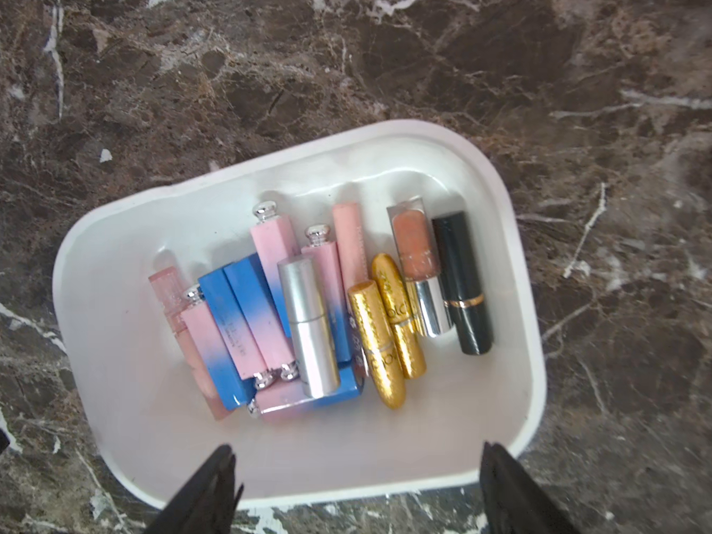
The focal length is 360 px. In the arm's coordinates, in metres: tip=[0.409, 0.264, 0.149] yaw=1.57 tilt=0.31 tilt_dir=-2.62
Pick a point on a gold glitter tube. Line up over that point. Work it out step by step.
Gold glitter tube: pixel (383, 267)
Spot straight below the gripper: (391, 272)
Offset right in the picture ≈ -0.005 m
Offset up in the picture ≈ 0.002 m
Picture right, in the arm's axes = (cos(yaw), sin(yaw)) = (cos(1.57), sin(1.57)) = (0.001, 1.000)
Picture up, in the arm's axes = (-sin(yaw), cos(yaw)) = (-1.000, 0.001)
Move = offset right × picture right + offset up × picture up = -0.005 × (0.001, 1.000) + 0.002 × (-1.000, 0.001) = (-0.002, -0.005) m
Goal = tip + move = (0.409, 0.264) + (-0.002, -0.005) = (0.407, 0.259) m
Distance to move = √((-0.002)² + (-0.005)²) = 0.005 m
Already lined up (within 0.02 m)? 0.005 < 0.02, so yes
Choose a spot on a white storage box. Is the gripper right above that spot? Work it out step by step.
White storage box: pixel (358, 449)
Spot straight below the gripper: (391, 272)
Offset right in the picture ≈ -0.012 m
Offset up in the picture ≈ -0.080 m
Picture right, in the arm's axes = (cos(yaw), sin(yaw)) = (cos(1.57), sin(1.57)) = (0.001, 1.000)
Picture up, in the arm's axes = (-sin(yaw), cos(yaw)) = (-1.000, 0.001)
Move = offset right × picture right + offset up × picture up = -0.012 × (0.001, 1.000) + (-0.080) × (-1.000, 0.001) = (0.080, -0.012) m
Goal = tip + move = (0.409, 0.264) + (0.080, -0.012) = (0.489, 0.252) m
Distance to move = √(0.080² + (-0.012)²) = 0.081 m
Lined up (within 0.02 m)? 0.081 ≥ 0.02, so no
